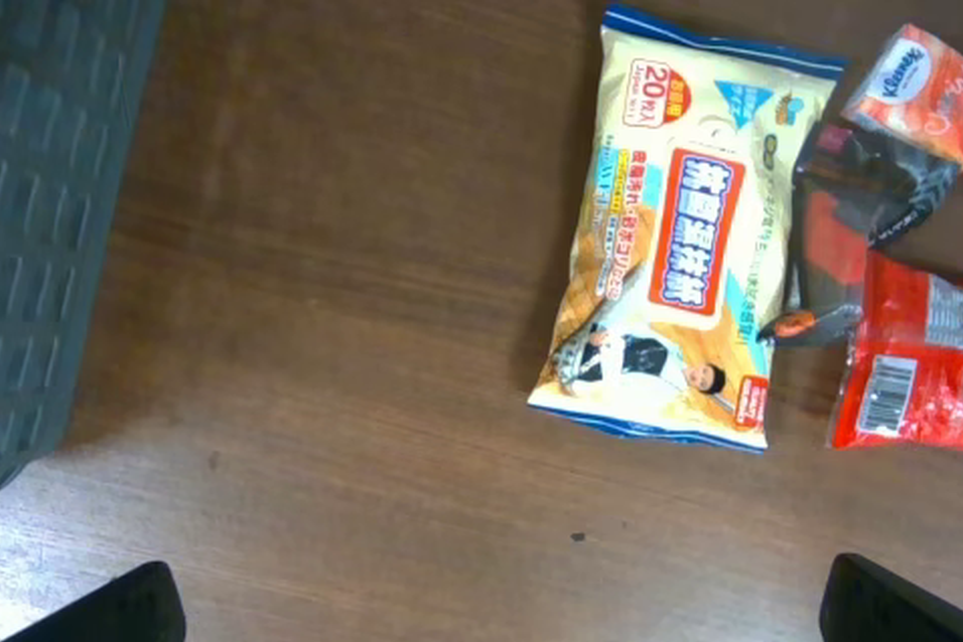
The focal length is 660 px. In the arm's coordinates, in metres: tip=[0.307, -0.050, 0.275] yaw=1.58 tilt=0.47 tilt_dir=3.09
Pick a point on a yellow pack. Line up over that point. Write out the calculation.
Yellow pack: at (655, 373)
Spot straight below the gripper: (490, 426)
Offset right in the picture: about 0.086 m
Offset up in the picture: about 0.032 m
Picture right, in the arm's axes = (cos(yaw), sin(yaw)) = (cos(1.58), sin(1.58)) = (-0.009, 1.000)
Picture up, in the arm's axes = (-sin(yaw), cos(yaw)) = (-1.000, -0.009)
Move = offset right * picture right + offset up * picture up = 0.086 * (-0.009, 1.000) + 0.032 * (-1.000, -0.009) = (-0.033, 0.086) m
Target = tip + move = (0.307, -0.050) + (-0.033, 0.086) = (0.274, 0.036) m
Length of the move = sqrt((-0.033)^2 + 0.086^2) = 0.092 m
Lined up to begin with (within 0.02 m)? 0.092 >= 0.02, so no
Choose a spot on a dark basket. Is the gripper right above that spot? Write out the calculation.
Dark basket: at (3, 79)
Spot straight below the gripper: (490, 426)
Offset right in the picture: about -0.192 m
Offset up in the picture: about 0.143 m
Picture right, in the arm's axes = (cos(yaw), sin(yaw)) = (cos(1.58), sin(1.58)) = (-0.009, 1.000)
Picture up, in the arm's axes = (-sin(yaw), cos(yaw)) = (-1.000, -0.009)
Move = offset right * picture right + offset up * picture up = -0.192 * (-0.009, 1.000) + 0.143 * (-1.000, -0.009) = (-0.141, -0.193) m
Target = tip + move = (0.307, -0.050) + (-0.141, -0.193) = (0.166, -0.243) m
Length of the move = sqrt((-0.141)^2 + (-0.193)^2) = 0.239 m
Lined up (within 0.02 m)? 0.239 >= 0.02, so no
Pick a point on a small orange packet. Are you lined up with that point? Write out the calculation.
Small orange packet: at (929, 99)
Spot straight below the gripper: (490, 426)
Offset right in the picture: about 0.240 m
Offset up in the picture: about 0.186 m
Picture right, in the arm's axes = (cos(yaw), sin(yaw)) = (cos(1.58), sin(1.58)) = (-0.009, 1.000)
Picture up, in the arm's axes = (-sin(yaw), cos(yaw)) = (-1.000, -0.009)
Move = offset right * picture right + offset up * picture up = 0.240 * (-0.009, 1.000) + 0.186 * (-1.000, -0.009) = (-0.188, 0.238) m
Target = tip + move = (0.307, -0.050) + (-0.188, 0.238) = (0.119, 0.188) m
Length of the move = sqrt((-0.188)^2 + 0.238^2) = 0.303 m
Lined up (within 0.02 m)? 0.303 >= 0.02, so no
